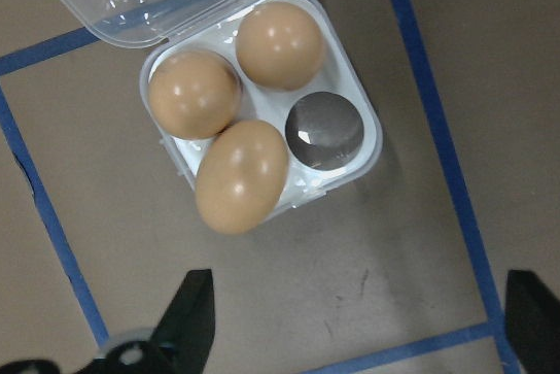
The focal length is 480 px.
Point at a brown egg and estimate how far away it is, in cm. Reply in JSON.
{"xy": [243, 168], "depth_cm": 21.3}
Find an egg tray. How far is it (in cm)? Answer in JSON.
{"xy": [261, 103], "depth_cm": 23.9}
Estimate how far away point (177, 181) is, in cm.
27.7
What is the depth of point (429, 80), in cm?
26.1
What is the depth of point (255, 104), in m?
0.239
